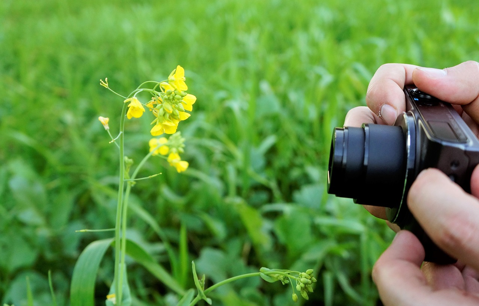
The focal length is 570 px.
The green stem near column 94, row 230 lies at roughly 30.7 centimetres from the camera.
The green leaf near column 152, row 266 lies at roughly 42.2 centimetres from the camera.
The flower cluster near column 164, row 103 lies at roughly 29.4 centimetres from the camera.
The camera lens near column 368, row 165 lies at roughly 31.1 centimetres from the camera.
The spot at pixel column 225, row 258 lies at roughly 50.5 centimetres from the camera.
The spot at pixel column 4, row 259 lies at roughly 49.7 centimetres from the camera.
